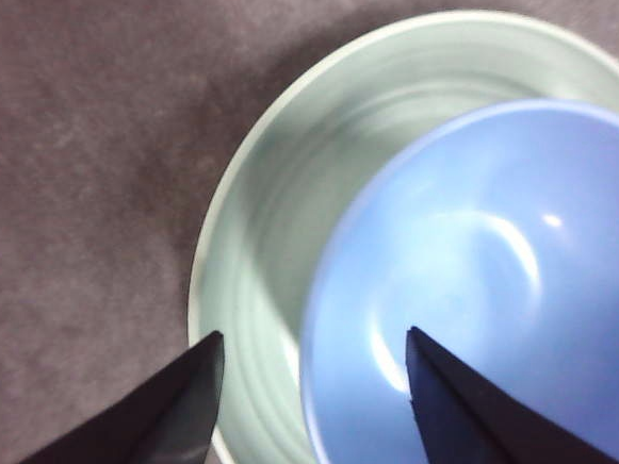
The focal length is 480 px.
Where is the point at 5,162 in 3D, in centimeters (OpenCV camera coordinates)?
(-9.7, -2.2, 15.7)

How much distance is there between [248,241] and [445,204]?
0.07 meters

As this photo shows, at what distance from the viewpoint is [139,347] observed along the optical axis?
0.17 metres

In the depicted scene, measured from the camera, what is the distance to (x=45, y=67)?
0.16 m

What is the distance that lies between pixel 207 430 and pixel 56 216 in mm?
94

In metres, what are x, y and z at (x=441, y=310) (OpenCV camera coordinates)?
(0.049, 0.029, 0.179)

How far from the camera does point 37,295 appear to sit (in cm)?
16.1

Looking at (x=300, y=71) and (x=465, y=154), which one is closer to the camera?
(x=465, y=154)

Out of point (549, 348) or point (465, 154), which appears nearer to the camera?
point (465, 154)

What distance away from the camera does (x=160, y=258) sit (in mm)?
168

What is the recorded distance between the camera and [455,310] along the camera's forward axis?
18.1 centimetres

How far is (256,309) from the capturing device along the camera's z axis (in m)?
0.17

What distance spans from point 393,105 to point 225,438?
126 millimetres

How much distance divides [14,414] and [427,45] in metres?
0.18

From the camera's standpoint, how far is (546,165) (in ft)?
0.51

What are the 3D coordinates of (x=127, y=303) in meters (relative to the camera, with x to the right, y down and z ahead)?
(-0.062, 0.025, 0.167)

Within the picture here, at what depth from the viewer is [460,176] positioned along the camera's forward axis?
0.16 metres

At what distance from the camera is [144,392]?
0.09 m

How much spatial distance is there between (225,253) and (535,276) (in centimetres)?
11.5

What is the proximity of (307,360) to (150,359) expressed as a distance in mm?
71

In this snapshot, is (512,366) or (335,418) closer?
(335,418)
